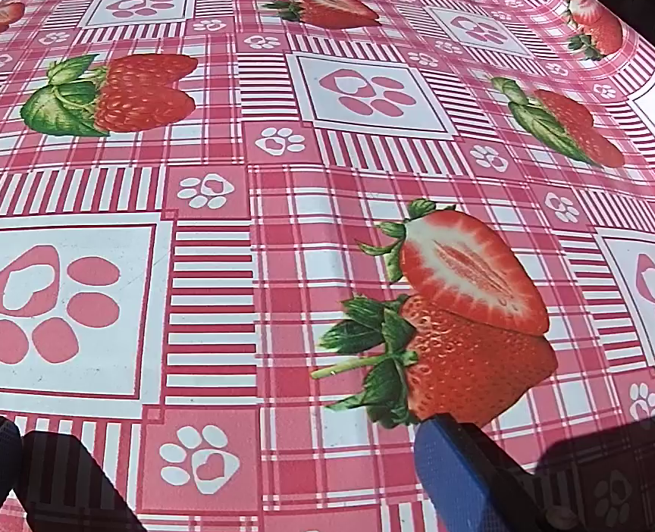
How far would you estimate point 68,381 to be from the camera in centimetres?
11.7

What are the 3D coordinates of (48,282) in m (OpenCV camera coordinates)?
(-0.092, 0.005, 0.135)

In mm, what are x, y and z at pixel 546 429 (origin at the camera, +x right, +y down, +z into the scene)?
(77, 53, 140)

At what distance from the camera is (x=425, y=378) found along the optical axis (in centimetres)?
14.2

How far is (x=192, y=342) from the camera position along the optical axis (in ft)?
0.440

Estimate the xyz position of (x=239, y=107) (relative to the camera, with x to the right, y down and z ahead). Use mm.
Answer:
(-40, -77, 213)

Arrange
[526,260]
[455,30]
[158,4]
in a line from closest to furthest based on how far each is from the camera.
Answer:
[526,260], [158,4], [455,30]

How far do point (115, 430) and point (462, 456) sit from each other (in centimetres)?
9.0

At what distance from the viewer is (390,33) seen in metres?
0.308

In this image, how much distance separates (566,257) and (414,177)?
0.079m

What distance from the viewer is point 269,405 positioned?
127 mm

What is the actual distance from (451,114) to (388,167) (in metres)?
0.071

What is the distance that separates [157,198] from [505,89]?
0.240 metres

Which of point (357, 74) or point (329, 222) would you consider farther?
point (357, 74)

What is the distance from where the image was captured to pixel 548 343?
16.1 cm

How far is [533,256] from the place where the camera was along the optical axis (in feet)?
0.614

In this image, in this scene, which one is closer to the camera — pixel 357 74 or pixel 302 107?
pixel 302 107

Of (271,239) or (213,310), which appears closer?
(213,310)

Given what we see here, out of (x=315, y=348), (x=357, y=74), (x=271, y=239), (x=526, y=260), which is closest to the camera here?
(x=315, y=348)

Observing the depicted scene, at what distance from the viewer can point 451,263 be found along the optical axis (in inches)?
6.88

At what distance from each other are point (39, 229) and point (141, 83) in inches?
4.29

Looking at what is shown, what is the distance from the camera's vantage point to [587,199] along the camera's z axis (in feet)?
0.741

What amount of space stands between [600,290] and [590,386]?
51 millimetres
